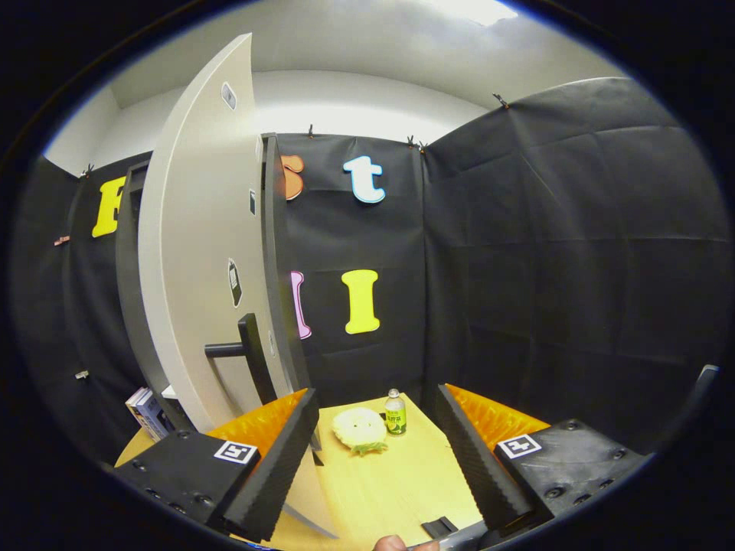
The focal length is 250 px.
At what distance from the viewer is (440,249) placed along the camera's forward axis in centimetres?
106.8

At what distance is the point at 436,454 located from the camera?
0.481 m

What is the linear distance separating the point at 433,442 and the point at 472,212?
0.912 m

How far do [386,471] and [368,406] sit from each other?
0.365 meters

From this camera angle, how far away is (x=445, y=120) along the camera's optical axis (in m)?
1.171

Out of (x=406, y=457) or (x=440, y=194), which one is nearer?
(x=406, y=457)

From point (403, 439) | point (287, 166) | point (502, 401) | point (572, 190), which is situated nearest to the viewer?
point (572, 190)

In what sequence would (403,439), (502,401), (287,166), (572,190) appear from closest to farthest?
(572,190)
(403,439)
(502,401)
(287,166)

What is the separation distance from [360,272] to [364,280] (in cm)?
3.8

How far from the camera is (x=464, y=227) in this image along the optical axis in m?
0.925

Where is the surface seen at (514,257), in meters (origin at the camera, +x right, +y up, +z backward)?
(0.473, 0.071, -0.709)

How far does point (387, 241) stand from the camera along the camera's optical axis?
3.491 ft

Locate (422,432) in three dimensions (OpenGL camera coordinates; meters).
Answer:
(0.160, -0.538, -0.597)

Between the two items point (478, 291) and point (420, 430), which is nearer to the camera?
point (420, 430)

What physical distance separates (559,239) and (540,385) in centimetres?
51.6

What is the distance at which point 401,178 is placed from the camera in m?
1.093

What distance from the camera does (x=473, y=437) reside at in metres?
0.077

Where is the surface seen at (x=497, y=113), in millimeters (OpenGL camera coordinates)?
(470, 702, -648)

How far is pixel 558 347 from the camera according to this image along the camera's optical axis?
54.4 cm

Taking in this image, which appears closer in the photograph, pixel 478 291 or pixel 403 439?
pixel 403 439

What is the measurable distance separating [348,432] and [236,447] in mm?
660

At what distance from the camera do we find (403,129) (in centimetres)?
110.7

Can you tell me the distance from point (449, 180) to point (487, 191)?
24.2 centimetres
